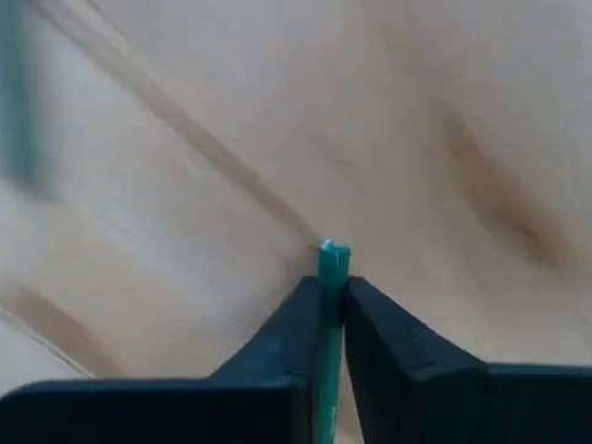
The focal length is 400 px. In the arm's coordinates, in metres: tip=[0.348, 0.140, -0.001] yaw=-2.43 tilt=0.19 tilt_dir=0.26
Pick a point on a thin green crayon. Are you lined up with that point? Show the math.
Thin green crayon: at (331, 267)
Going straight down, the gripper lands at: (329, 281)
Gap right in the image ≈ 0.001 m
Gap up in the image ≈ 0.007 m
Image right, in the arm's axes = (cos(yaw), sin(yaw)) = (cos(-2.43), sin(-2.43)) = (-0.757, -0.653)
Image up, in the arm's axes = (-sin(yaw), cos(yaw)) = (0.653, -0.757)
Move = gap right · image right + gap up · image up = 0.001 · (-0.757, -0.653) + 0.007 · (0.653, -0.757) = (0.004, -0.006) m
New position = tip + move = (0.348, 0.140) + (0.004, -0.006) = (0.352, 0.134) m
Distance to move = √(0.004² + (-0.006)²) = 0.007 m
Lined up (within 0.02 m)? 0.007 < 0.02, so yes
